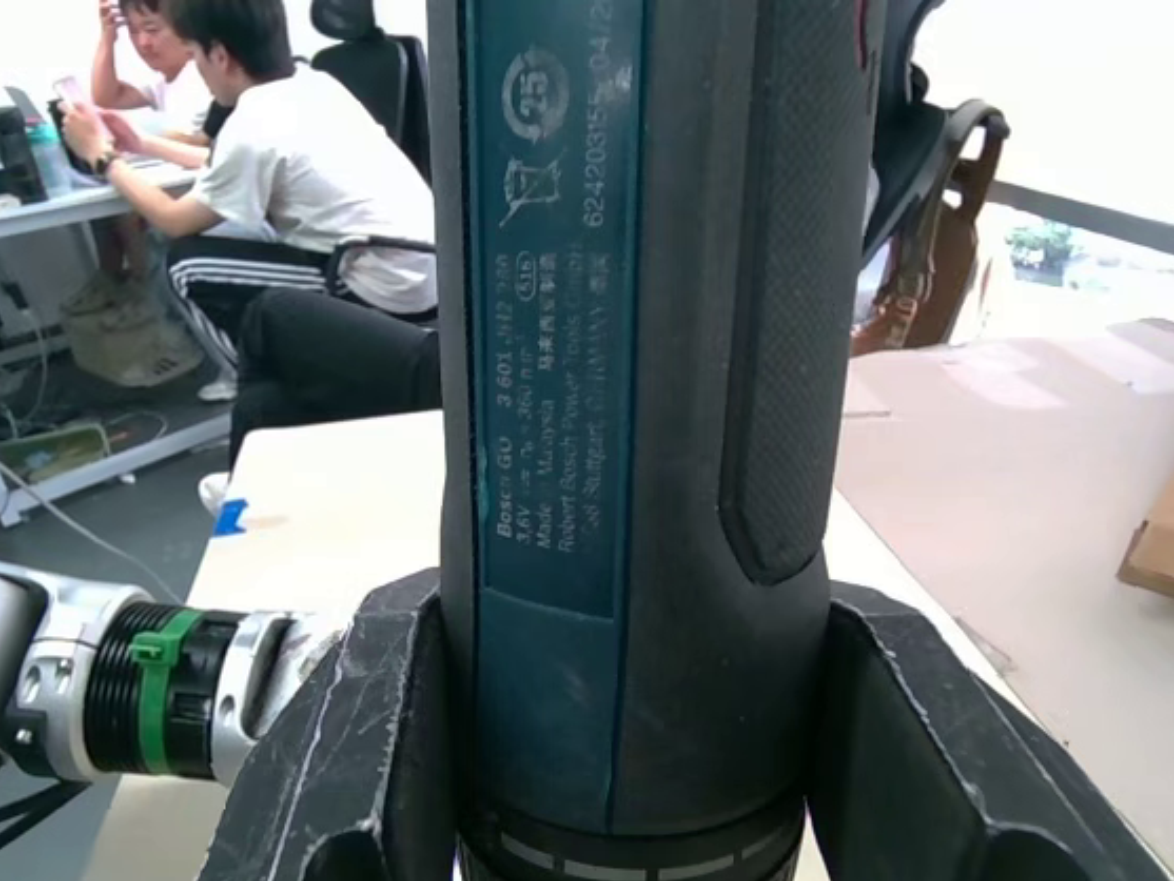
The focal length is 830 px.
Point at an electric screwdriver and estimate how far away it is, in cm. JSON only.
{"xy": [650, 173], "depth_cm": 5.8}
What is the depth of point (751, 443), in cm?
6.3
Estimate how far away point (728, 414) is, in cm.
6.2
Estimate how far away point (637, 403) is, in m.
0.061
